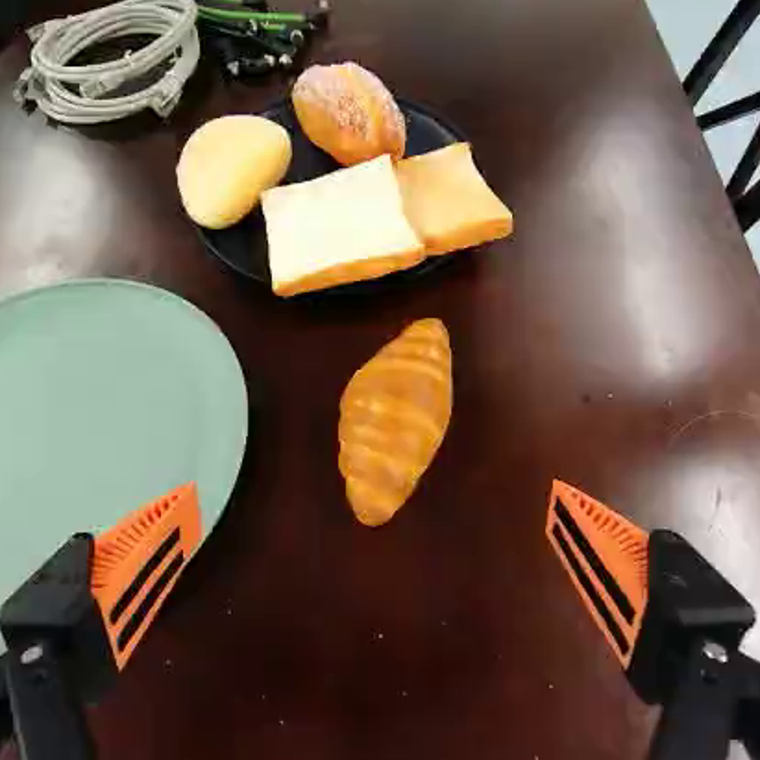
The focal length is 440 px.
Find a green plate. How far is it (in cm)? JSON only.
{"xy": [76, 400], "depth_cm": 30.4}
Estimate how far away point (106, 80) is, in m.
0.425
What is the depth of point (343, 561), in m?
0.261
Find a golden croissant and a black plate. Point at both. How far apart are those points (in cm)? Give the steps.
Golden croissant: pixel (396, 404), depth ≈ 25.8 cm
Black plate: pixel (239, 246), depth ≈ 36.0 cm
Offset in the image plane ≈ 17.6 cm
Depth offset = 36.0 - 25.8 = 10.2 cm
Distance = √(offset in the image plane² + depth offset²) = √(17.6² + 10.2²) = 20.3 cm
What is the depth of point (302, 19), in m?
0.515
